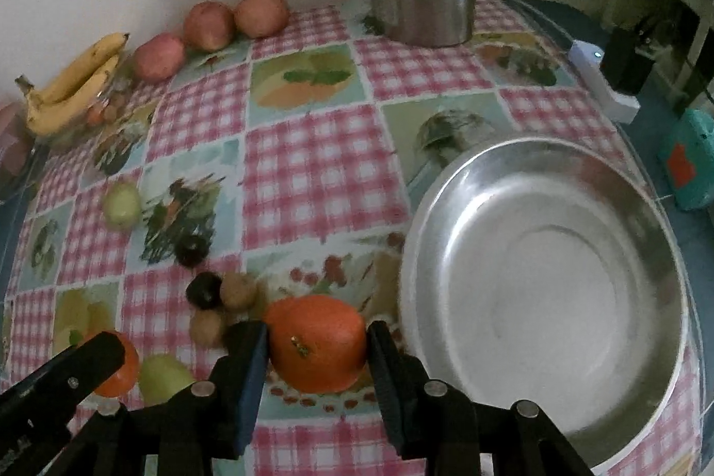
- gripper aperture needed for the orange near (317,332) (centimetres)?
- 3.6 centimetres
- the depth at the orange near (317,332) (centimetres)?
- 10.9 centimetres
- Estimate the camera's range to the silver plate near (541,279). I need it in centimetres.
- 17.5 centimetres
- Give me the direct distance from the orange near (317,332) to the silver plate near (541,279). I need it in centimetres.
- 16.7 centimetres
